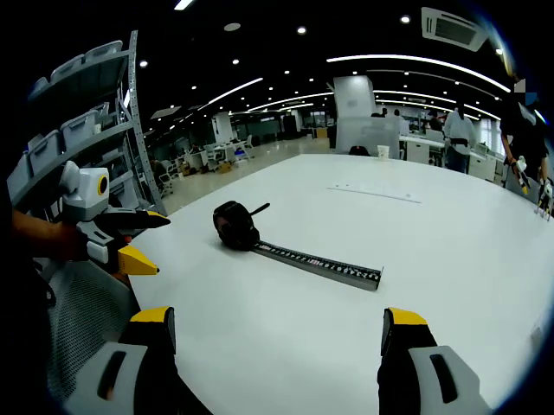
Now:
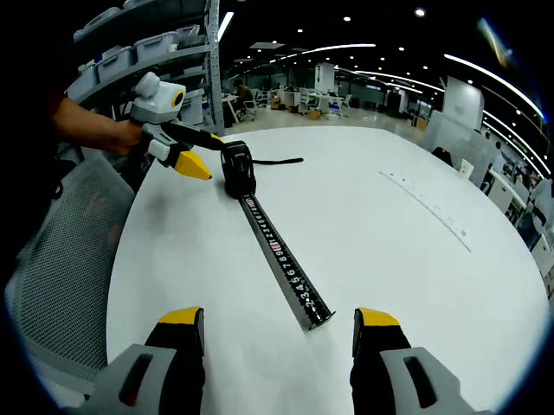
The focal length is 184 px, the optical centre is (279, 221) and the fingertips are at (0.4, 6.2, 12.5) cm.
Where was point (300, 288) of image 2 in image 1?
[352, 272]
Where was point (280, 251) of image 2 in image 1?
[320, 262]
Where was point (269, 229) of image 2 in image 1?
[298, 255]
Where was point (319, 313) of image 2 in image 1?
[374, 276]
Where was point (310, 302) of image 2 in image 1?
[364, 275]
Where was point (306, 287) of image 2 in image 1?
[355, 269]
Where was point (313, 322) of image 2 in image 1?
[376, 281]
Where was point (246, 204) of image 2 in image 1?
[262, 250]
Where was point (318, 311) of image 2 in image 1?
[373, 275]
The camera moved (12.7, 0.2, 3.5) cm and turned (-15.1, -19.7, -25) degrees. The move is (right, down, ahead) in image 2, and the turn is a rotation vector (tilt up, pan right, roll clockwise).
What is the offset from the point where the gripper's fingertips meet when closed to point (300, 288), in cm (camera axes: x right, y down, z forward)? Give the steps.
Same point in image 1: (352, 272)
Lens distortion: small
Corrected for the turn = (352, 272) rotated by (15.1, 19.7, 25) degrees = (406, 272)
Disparity in x = 406 - 300 = 106 px
Pixels from centre = 406 - 279 = 127 px
Depth = (focal length * move right - pixels from centre * move ahead) / disparity = (184 * 12.7 - 127 * 3.5) / 106 = (2336.8 - 444.5) / 106 = 1892.3 / 106 = 17.9 cm
Right of the camera ~ 2.2 cm
Down from the camera ~ 6.9 cm
Offset = (right, down, depth) - fingertips = (2.2, 6.9, 17.9) - (0.4, 6.2, 12.5) = (1.8, 0.7, 5.4) cm
Would closing now pinch that exact spot? no
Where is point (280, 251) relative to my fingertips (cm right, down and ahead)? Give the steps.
Same point in image 1: (320, 262)
Lens distortion: small
Corrected for the turn = (320, 262) rotated by (15.1, 19.7, 25) degrees = (376, 245)
Disparity in x = 376 - 280 = 96 px
Pixels from centre = 376 - 279 = 97 px
Depth = (focal length * move right - pixels from centre * move ahead) / disparity = (184 * 12.7 - 97 * 3.5) / 96 = (2336.8 - 339.5) / 96 = 1997.3 / 96 = 20.8 cm
Right of the camera = (x - centre x) * depth / focal length = (280 - 279) * 20.8 / 184 = 0.1 cm
Down from the camera = (y - centre y) * depth / focal length = (251 - 221) * 20.8 / 184 = 3.4 cm
Offset = (right, down, depth) - fingertips = (0.1, 3.4, 20.8) - (0.4, 6.2, 12.5) = (-0.3, -2.8, 8.3) cm
Would closing now pinch that exact spot? no
